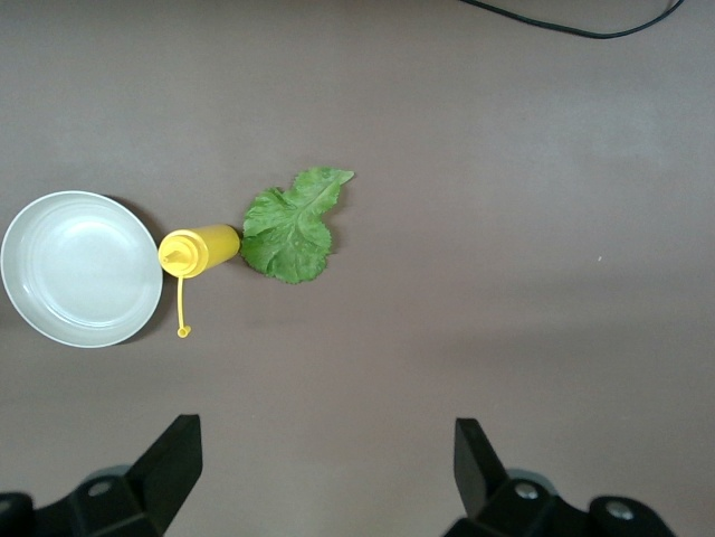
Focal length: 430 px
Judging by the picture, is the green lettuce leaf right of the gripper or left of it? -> left
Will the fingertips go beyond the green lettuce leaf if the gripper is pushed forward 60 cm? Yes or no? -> yes
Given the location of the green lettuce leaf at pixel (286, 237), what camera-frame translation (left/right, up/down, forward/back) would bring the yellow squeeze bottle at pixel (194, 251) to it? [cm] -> 6.5 cm right, 2.2 cm up, 13.0 cm forward
